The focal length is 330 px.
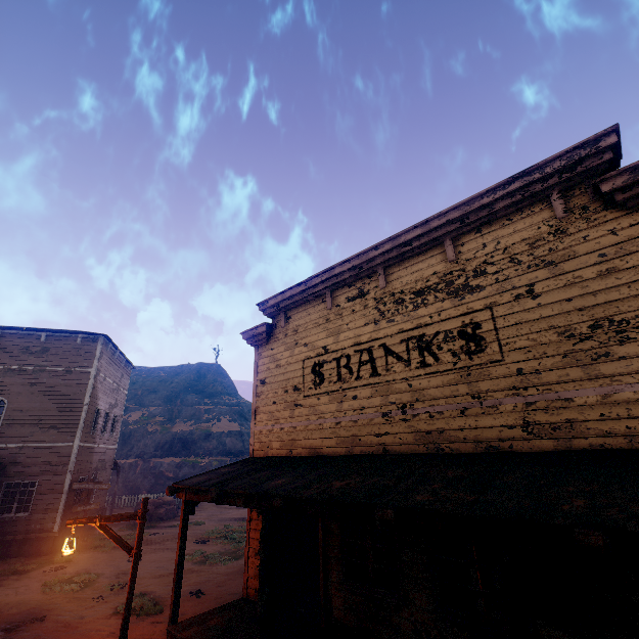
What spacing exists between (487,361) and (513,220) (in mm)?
2706

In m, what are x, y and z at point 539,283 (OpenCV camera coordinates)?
(3.75, -0.61, 5.57)

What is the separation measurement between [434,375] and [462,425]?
1031mm

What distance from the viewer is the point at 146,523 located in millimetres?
22253

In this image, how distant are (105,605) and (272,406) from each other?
8.61m

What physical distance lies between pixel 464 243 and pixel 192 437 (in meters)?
41.7

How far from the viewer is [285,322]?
10081mm

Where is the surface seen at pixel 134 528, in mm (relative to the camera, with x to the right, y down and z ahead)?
(-11770, 13268, 20936)

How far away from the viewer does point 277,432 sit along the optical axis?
9.07m

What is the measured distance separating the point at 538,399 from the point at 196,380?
2505 inches

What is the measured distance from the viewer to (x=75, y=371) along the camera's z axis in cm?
1870

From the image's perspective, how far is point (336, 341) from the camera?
8.41 m

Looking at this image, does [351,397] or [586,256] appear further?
[351,397]

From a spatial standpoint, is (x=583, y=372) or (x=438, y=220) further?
(x=438, y=220)

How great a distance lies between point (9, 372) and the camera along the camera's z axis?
17.8 m

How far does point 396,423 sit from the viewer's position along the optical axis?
6721mm

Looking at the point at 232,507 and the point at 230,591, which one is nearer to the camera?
the point at 230,591

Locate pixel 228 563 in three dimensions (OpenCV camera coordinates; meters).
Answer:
(-3.91, 10.49, 14.14)

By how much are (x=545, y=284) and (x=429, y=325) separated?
6.90 feet

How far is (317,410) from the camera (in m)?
8.28

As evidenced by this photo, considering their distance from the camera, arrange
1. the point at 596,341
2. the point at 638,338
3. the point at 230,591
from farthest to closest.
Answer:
the point at 230,591, the point at 596,341, the point at 638,338

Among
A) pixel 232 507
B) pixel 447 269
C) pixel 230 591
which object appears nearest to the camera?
pixel 447 269

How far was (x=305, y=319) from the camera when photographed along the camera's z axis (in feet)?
31.1
